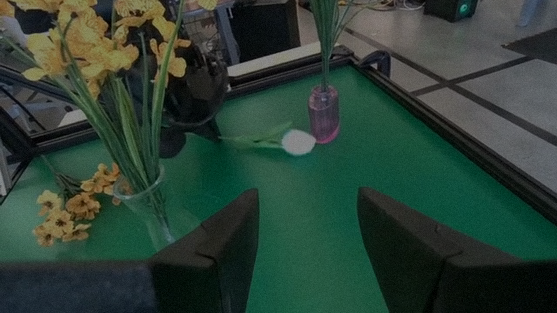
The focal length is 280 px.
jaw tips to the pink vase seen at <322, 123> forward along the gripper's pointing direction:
33.4 centimeters.
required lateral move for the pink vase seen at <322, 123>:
Right.
